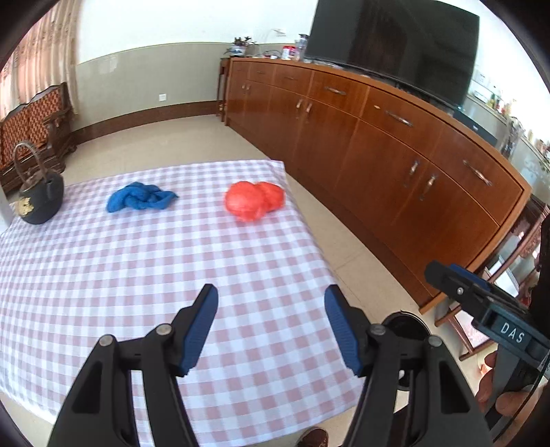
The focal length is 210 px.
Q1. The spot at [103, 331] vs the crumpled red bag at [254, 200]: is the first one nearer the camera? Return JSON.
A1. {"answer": true}

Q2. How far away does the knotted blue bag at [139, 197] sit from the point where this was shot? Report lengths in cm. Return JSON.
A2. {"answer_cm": 31.3}

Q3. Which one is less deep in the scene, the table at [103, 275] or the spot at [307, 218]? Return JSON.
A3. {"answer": "table at [103, 275]"}

